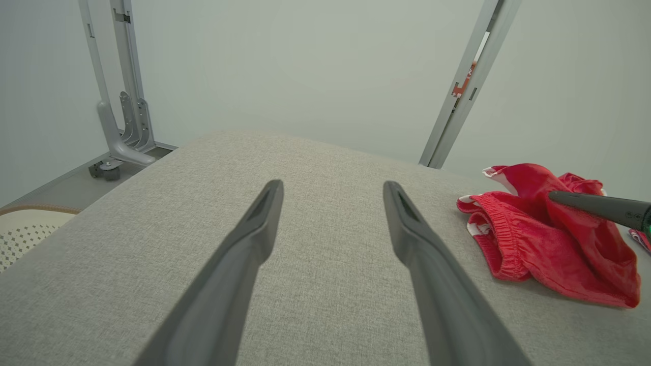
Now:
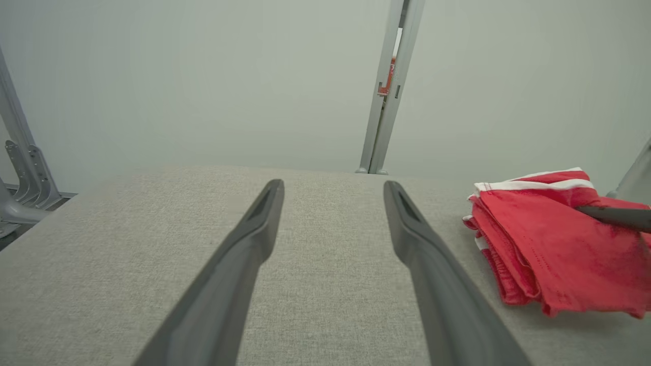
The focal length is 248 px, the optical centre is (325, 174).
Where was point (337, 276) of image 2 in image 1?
hidden
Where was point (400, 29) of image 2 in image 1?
[487, 33]
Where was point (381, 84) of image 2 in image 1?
[457, 84]
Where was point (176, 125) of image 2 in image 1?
[260, 99]
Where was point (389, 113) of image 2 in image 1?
[460, 114]
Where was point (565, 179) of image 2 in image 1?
moved
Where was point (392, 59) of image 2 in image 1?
[473, 62]
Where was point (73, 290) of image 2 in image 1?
[206, 205]
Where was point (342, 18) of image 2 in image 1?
[430, 16]
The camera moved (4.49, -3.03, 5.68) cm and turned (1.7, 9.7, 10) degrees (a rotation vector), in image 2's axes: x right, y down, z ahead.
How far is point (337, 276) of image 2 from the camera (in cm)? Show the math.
Match in image 1: hidden, so can't triangulate
Depth ≈ 24.8 cm
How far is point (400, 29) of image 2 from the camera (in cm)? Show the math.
Match in image 1: (487, 33)
Lens distortion: small
Corrected for the turn = (487, 33) rotated by (-1.7, -9.7, -10) degrees = (408, 33)
Shift in x = 408 − 400 = 8 px, too small to triangulate
Depth ≈ 63.1 cm
